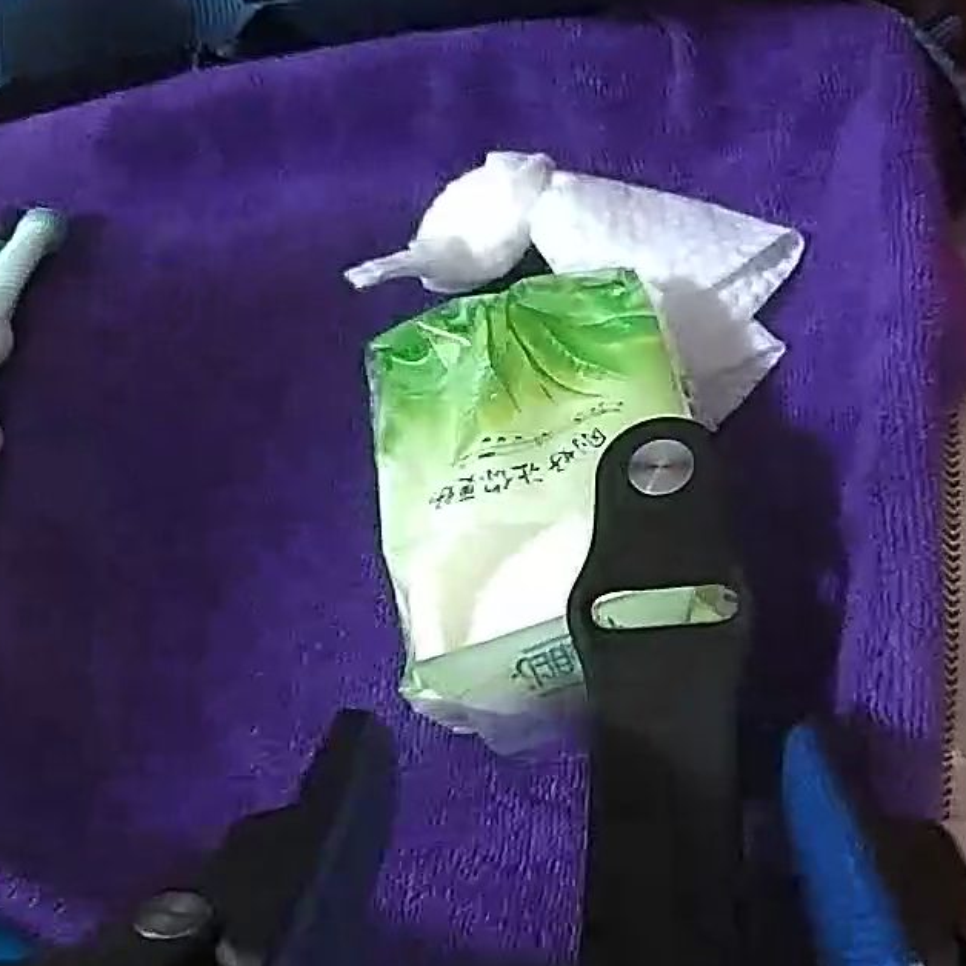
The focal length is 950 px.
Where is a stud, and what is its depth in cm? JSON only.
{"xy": [662, 468], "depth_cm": 14.8}
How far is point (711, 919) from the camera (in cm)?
11.1
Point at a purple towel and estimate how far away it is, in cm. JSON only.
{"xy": [199, 445], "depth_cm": 21.0}
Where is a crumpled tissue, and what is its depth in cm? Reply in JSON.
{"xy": [571, 229], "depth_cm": 18.2}
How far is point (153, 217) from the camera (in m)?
0.249
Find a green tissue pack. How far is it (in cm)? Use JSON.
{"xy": [508, 476], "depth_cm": 15.2}
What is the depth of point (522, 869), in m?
0.149
